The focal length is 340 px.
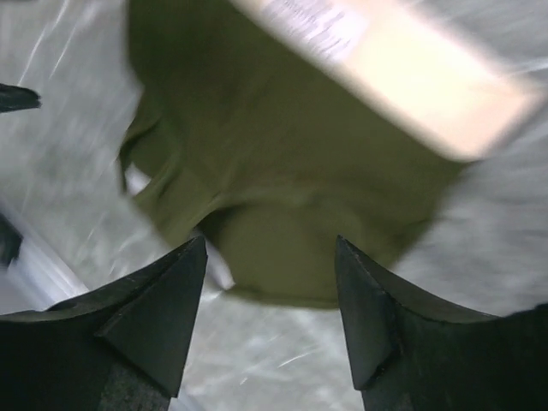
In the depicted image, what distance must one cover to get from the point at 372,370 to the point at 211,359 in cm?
26.9

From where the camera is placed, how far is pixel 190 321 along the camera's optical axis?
0.407 feet

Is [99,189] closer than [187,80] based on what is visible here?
No

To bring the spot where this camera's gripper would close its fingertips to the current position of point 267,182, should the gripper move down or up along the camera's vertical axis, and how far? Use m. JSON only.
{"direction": "up", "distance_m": 0.033}

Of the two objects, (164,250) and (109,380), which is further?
(164,250)

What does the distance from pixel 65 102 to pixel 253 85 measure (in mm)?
207

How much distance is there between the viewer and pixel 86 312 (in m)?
0.07

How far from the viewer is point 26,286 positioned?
0.44 m

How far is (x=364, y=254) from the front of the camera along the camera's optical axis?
0.12 metres

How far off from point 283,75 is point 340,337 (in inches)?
7.51

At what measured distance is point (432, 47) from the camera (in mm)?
180

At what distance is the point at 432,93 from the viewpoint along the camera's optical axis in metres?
0.19

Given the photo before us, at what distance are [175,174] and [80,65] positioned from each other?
13.7 cm

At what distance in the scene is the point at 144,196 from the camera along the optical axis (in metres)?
0.30

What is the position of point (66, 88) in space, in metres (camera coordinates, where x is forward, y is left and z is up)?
(0.313, 0.201, 0.108)

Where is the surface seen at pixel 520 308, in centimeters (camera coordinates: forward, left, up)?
(19.3, -13.9, -6.1)

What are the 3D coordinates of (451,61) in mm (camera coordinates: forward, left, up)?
(178, -91, 76)

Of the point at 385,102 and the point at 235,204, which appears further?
the point at 235,204

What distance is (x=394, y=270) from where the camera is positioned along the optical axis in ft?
0.72

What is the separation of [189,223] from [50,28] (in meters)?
0.22

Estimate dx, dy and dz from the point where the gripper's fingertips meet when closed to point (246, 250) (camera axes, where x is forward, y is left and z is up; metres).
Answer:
(0.115, 0.022, -0.018)

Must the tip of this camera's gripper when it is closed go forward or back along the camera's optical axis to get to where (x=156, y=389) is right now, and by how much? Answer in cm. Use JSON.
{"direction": "back", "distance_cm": 5.7}

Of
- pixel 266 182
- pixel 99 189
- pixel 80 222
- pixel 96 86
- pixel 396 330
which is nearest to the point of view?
pixel 396 330

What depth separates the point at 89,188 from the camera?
334mm

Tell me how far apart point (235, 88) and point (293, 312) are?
0.569ft

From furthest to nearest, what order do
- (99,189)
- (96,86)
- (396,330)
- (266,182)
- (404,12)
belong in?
(99,189) → (96,86) → (266,182) → (404,12) → (396,330)

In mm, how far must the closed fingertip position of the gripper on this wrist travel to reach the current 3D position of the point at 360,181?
86
